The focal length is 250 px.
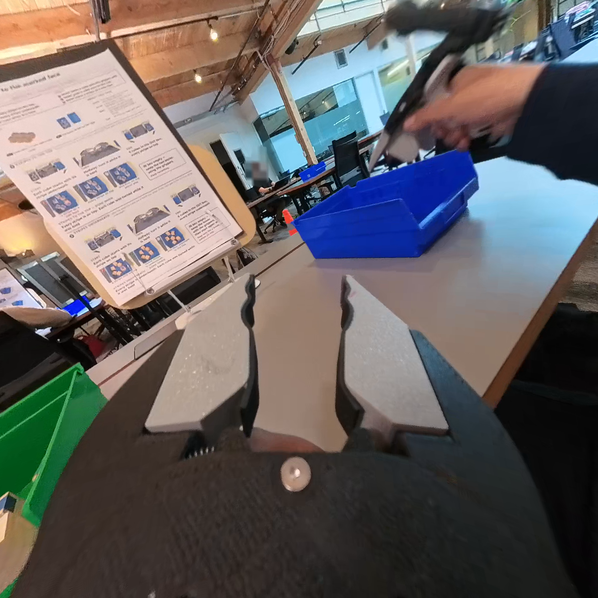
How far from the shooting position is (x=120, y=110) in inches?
19.48

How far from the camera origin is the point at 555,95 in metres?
0.229

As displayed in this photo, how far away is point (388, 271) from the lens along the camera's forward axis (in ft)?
1.325

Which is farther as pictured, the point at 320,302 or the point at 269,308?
the point at 269,308

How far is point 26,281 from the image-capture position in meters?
2.212

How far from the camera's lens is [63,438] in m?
0.226

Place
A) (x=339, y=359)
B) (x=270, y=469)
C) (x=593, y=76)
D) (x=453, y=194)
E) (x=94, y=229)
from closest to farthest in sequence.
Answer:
(x=270, y=469), (x=339, y=359), (x=593, y=76), (x=453, y=194), (x=94, y=229)

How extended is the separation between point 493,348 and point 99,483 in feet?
0.877

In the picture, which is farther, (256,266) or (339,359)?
(256,266)

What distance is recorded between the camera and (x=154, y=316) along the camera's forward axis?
3382 mm

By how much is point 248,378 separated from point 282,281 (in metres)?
0.511

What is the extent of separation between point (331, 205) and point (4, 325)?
2.069m

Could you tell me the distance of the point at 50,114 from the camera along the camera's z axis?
46.0 centimetres

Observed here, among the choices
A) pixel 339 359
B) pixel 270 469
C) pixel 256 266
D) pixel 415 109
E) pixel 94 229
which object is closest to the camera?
pixel 270 469

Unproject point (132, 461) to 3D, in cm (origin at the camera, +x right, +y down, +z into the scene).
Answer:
(-3.6, 3.6, 5.5)

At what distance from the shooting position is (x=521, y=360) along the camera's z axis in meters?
0.223

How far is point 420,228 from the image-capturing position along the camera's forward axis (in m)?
0.365

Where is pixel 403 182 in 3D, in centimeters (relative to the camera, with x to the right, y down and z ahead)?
(22.5, -25.0, 54.1)

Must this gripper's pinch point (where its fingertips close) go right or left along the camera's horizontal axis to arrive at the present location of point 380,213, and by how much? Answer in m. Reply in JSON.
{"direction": "right", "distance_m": 0.125}

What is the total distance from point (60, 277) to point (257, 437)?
2014 mm

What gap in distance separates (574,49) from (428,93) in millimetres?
4430

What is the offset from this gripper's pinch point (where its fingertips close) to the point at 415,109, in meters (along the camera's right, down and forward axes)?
(0.152, -0.232, 0.173)

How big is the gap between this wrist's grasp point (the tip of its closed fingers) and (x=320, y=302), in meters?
0.269

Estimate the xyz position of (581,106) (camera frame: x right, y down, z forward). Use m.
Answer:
(0.248, -0.169, 0.221)

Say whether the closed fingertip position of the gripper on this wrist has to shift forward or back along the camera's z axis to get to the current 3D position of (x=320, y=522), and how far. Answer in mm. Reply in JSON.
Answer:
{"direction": "back", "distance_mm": 109}

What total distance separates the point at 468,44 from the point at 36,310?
2.414 meters

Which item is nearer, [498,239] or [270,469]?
[270,469]
